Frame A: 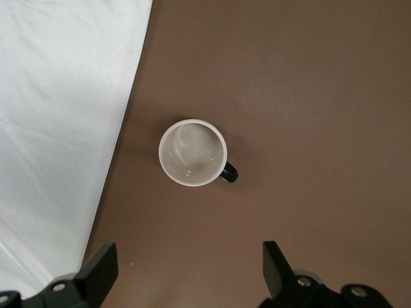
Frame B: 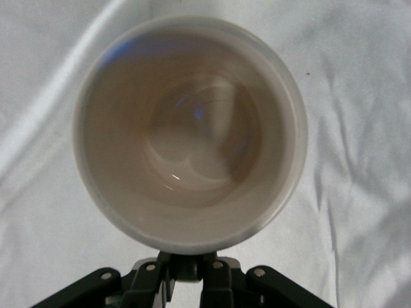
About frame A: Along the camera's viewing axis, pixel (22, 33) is 39.5 cm out.
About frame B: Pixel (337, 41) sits 22.6 cm from the camera.
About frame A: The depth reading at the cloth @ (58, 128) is 42.5 cm.
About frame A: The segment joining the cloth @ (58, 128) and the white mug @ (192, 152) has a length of 23.6 cm.
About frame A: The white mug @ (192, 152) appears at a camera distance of 42.5 cm.
